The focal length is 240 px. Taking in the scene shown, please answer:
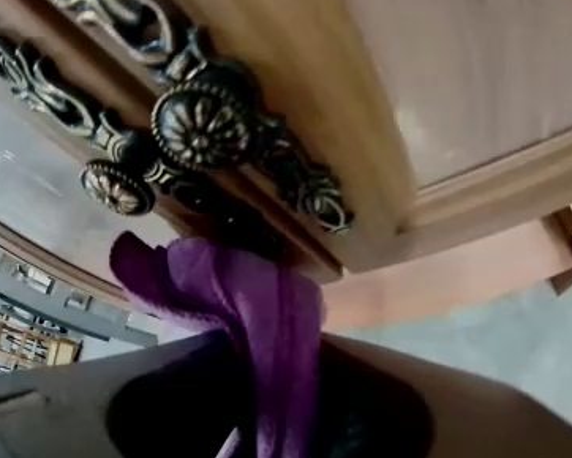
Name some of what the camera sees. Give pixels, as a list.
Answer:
- purple cloth (250, 332)
- wooden cabinet door (511, 16)

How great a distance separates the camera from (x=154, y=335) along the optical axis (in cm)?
88.5

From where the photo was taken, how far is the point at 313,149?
0.090m

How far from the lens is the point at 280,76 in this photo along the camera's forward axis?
0.067m

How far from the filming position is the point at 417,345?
46.0 centimetres

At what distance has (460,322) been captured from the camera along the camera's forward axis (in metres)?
0.428

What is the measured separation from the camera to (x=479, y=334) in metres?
0.395

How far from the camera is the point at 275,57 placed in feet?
0.202
